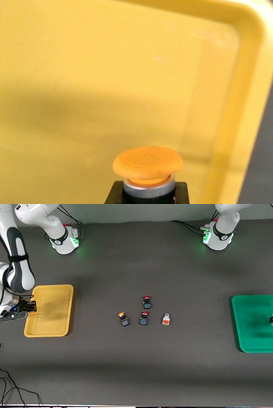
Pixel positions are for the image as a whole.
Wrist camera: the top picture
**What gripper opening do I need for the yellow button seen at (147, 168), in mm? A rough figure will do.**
37 millimeters

